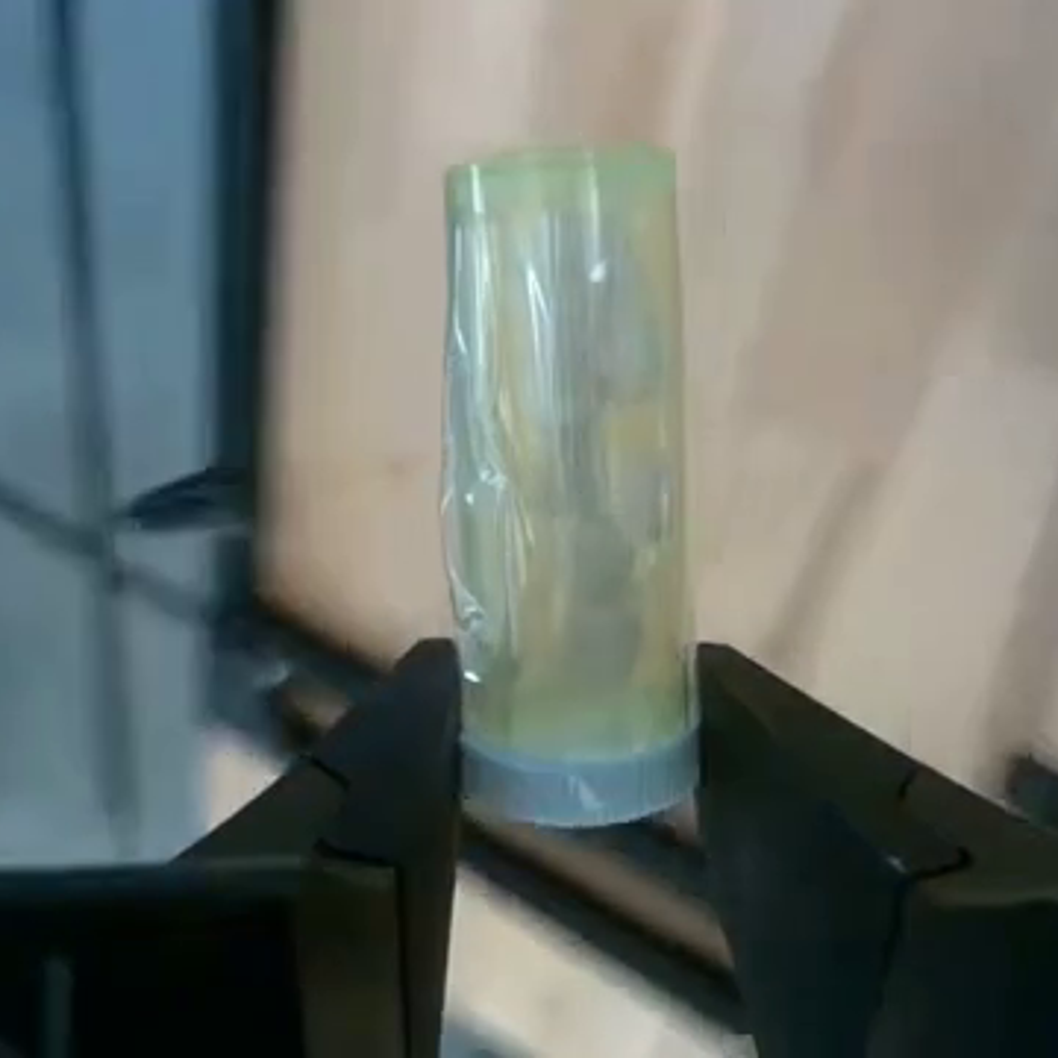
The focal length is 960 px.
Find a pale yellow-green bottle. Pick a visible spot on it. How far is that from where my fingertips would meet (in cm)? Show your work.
Where the fingertips would meet: pixel (585, 706), depth ≈ 11.0 cm
Pale yellow-green bottle: pixel (568, 442), depth ≈ 9.2 cm
Forward = object depth − fingertip depth = 9.2 − 11.0 = -1.8 cm
Right of the fingertips ≈ -0.3 cm
Down from the fingertips ≈ -2.8 cm
Total distance = √(forward² + right² + down²) = √((-1.8)² + (-0.3)² + (-2.8)²) = 3.3 cm
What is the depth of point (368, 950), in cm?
6.2
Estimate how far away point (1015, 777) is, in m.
0.289
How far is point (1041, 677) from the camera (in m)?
0.274
